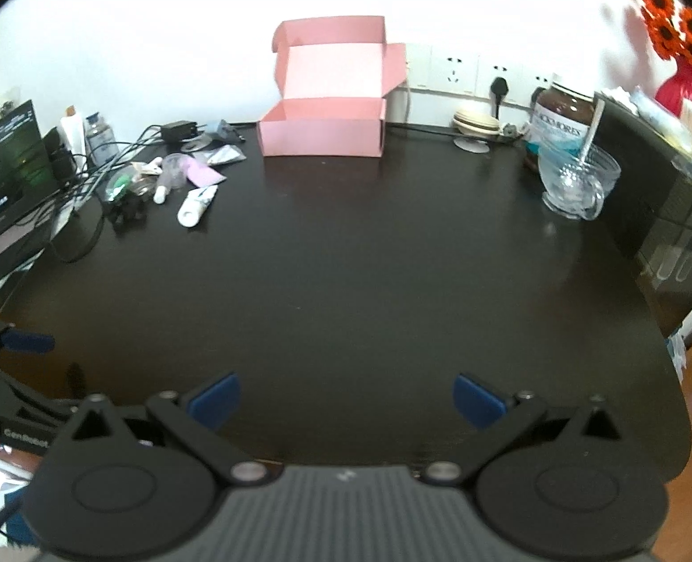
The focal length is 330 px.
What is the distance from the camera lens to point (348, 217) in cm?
33.7

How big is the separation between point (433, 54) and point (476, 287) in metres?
0.440

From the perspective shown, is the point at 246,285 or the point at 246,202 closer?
the point at 246,285

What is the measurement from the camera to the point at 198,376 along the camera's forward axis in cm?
21.3

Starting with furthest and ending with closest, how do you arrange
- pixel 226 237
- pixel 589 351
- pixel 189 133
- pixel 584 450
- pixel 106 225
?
1. pixel 189 133
2. pixel 106 225
3. pixel 226 237
4. pixel 589 351
5. pixel 584 450

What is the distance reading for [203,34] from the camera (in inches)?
17.89

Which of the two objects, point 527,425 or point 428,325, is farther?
point 428,325

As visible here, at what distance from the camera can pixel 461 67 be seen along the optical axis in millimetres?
462

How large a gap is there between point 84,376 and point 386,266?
0.283 metres

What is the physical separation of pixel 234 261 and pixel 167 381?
129mm

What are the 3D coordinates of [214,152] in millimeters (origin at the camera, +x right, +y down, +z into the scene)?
(-204, -204, 462)

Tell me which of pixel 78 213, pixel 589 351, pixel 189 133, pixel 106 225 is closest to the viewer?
pixel 589 351

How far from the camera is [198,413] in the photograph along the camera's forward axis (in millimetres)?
89

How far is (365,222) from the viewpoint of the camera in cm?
33.0

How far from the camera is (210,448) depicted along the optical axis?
0.060 metres

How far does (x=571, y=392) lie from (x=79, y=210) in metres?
0.673

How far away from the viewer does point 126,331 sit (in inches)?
9.40

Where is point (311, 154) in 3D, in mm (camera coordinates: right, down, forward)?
(-49, -180, 444)

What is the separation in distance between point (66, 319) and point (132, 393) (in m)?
0.146

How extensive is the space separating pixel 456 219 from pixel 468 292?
0.105 meters

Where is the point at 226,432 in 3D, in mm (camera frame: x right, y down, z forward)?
(-76, 96, 184)

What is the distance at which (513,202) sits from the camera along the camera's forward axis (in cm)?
36.4
